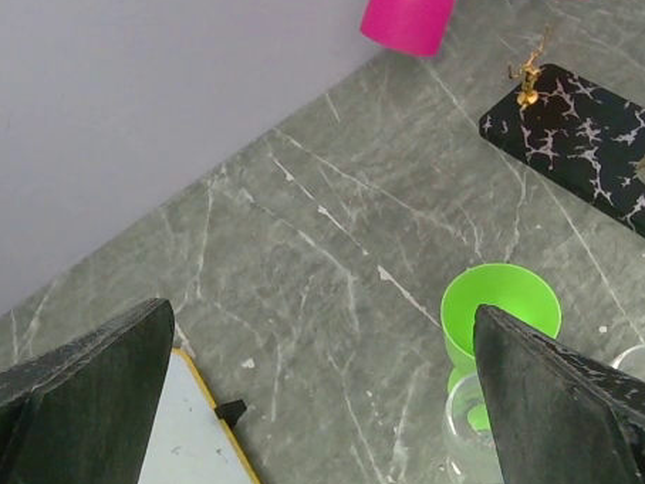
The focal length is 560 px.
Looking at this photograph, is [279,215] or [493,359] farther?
[279,215]

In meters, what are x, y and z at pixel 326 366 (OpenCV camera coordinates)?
(0.004, 0.131, 0.581)

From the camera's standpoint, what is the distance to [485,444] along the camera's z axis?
0.352m

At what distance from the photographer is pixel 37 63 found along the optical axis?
543mm

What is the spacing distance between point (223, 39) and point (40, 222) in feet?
1.002

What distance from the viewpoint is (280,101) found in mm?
760

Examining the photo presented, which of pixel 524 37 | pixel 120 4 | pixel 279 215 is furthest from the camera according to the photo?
pixel 524 37

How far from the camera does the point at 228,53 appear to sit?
663 millimetres

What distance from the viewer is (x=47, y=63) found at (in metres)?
0.550

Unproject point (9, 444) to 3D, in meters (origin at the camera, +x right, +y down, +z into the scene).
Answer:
(-0.043, 0.028, 0.076)

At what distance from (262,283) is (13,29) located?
354 millimetres

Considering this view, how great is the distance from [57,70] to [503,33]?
1.913 feet

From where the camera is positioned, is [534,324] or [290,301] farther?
[290,301]

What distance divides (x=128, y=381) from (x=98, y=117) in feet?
1.853

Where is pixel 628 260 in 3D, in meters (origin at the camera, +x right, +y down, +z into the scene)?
(0.318, 0.019, 0.571)

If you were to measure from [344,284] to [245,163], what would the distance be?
238mm

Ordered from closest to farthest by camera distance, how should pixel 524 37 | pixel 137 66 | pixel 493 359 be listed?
pixel 493 359 → pixel 137 66 → pixel 524 37

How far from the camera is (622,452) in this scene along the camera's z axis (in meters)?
0.073

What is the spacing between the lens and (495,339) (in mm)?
130

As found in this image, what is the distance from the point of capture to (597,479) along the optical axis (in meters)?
0.080

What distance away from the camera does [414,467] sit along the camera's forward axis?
511mm

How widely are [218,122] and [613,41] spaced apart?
21.02 inches
